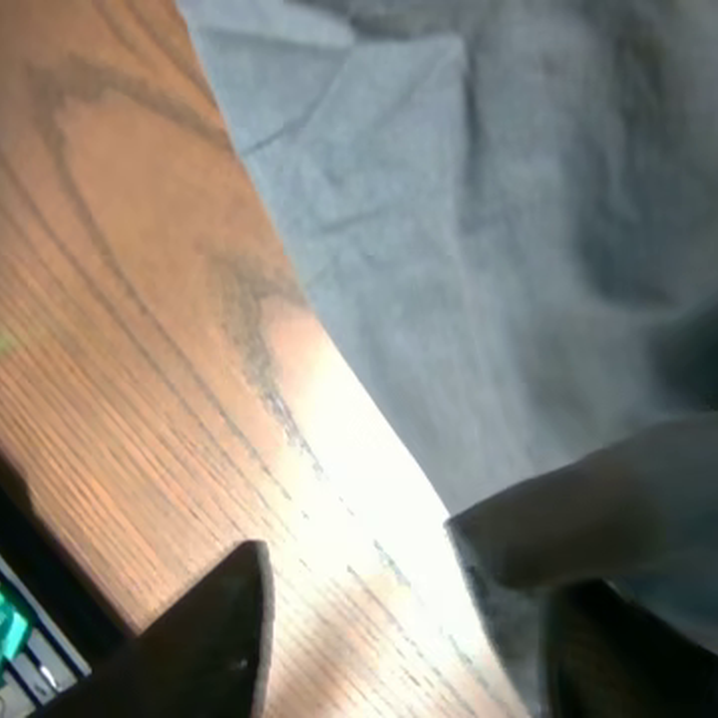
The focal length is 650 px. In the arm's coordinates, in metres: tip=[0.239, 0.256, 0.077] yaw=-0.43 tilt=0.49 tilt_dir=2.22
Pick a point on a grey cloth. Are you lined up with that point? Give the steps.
Grey cloth: pixel (647, 210)
Where the gripper would land: (546, 426)
Offset right in the picture ≈ 0.021 m
Offset up in the picture ≈ 0.057 m
Picture right, in the arm's axes = (cos(yaw), sin(yaw)) = (cos(-0.43), sin(-0.43)) = (0.909, -0.417)
Picture up, in the arm's axes = (-sin(yaw), cos(yaw)) = (0.417, 0.909)
Move = offset right · picture right + offset up · picture up = 0.021 · (0.909, -0.417) + 0.057 · (0.417, 0.909) = (0.043, 0.043) m
New position = tip + move = (0.239, 0.256) + (0.043, 0.043) = (0.282, 0.299) m
Distance to move = √(0.043² + 0.043²) = 0.061 m
Lined up (within 0.02 m)? 0.061 ≥ 0.02, so no
